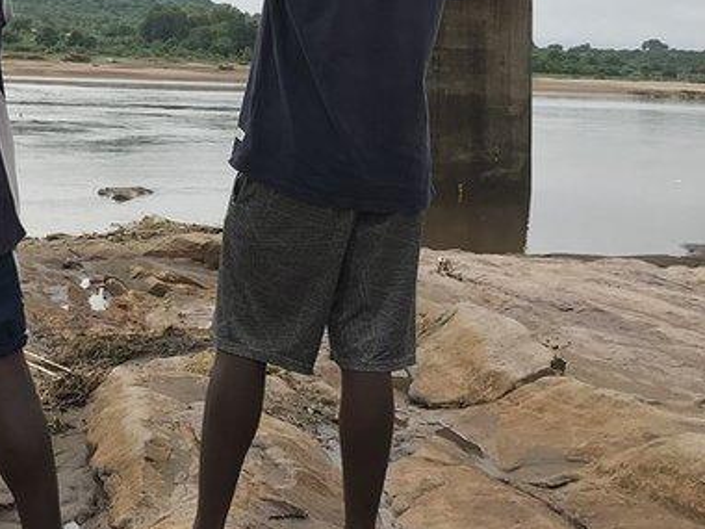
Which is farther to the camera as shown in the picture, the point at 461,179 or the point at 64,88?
the point at 64,88

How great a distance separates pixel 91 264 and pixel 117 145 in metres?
14.4

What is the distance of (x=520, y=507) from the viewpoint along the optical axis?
3573 mm

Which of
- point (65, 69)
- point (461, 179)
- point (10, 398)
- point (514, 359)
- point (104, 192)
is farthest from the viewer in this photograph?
point (65, 69)

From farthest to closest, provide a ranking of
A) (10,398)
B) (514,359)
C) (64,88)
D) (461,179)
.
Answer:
1. (64,88)
2. (461,179)
3. (514,359)
4. (10,398)

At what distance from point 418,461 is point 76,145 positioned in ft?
61.2

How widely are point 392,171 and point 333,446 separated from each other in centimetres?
178

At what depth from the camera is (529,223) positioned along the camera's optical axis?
58.1 ft

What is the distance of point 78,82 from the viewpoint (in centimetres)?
5271

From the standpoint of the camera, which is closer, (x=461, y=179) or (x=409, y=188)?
(x=409, y=188)

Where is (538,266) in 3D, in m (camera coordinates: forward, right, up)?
(8.53, 1.23, -0.01)

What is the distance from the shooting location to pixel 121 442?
381 cm

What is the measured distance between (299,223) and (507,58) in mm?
19251

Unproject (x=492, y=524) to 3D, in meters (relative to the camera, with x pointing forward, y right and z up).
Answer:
(3.42, 0.37, -0.70)

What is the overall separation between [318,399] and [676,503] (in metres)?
1.36

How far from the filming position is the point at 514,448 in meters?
4.30

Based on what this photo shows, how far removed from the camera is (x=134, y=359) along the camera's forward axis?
5.11 m

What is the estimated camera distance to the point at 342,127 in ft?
8.05

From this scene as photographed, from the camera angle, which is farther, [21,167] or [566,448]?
[21,167]

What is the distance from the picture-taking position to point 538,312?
6.27 m

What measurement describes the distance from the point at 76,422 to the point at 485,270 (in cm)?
384

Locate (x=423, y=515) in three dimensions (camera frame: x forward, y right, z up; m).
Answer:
(3.50, 0.19, -0.69)

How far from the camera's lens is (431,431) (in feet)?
14.5
